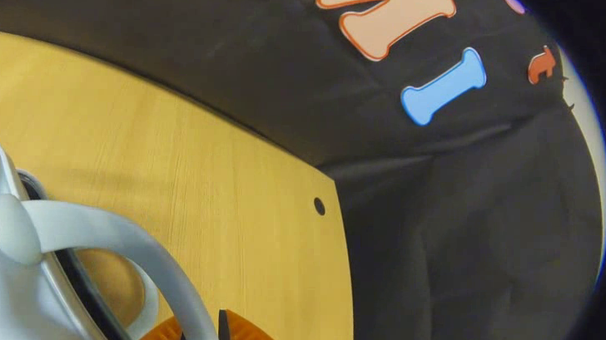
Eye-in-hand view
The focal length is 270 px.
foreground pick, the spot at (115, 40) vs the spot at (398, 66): the spot at (115, 40)
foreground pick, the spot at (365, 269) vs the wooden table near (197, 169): the wooden table near (197, 169)
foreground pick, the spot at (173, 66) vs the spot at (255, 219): the spot at (173, 66)
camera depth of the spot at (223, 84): 45 cm
